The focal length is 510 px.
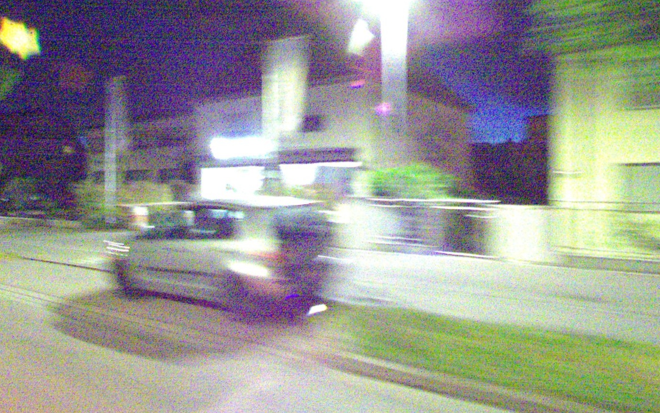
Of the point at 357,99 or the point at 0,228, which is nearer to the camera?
the point at 357,99

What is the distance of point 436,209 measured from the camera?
1130 centimetres

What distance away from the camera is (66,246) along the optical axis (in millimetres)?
14201

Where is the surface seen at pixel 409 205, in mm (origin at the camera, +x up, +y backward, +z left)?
(21, -11613, -1812)

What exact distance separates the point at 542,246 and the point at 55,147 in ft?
177

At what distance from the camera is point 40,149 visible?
51139 millimetres

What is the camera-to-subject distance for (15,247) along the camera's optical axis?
14018 mm

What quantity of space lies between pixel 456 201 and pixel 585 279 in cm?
340

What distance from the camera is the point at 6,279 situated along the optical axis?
30.1 ft

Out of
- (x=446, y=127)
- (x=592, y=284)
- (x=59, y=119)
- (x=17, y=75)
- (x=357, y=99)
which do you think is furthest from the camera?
(x=59, y=119)

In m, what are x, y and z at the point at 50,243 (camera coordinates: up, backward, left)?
(-1.07, -15.05, 8.31)

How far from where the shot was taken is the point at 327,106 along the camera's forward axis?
2010 centimetres

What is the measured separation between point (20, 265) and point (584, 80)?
51.0 ft

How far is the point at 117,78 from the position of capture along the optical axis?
19933 mm

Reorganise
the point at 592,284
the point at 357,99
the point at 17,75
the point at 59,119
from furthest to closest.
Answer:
the point at 59,119 > the point at 357,99 > the point at 17,75 > the point at 592,284

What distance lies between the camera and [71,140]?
179 ft

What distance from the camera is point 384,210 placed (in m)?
12.7

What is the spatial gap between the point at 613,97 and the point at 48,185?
2074 inches

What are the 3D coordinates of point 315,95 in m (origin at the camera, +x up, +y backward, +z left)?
(4.34, -20.44, 0.57)

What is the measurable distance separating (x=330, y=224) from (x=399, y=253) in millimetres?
5162

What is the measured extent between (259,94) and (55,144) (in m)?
39.7

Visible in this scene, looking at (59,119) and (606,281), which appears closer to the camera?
(606,281)

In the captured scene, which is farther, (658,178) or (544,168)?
(544,168)
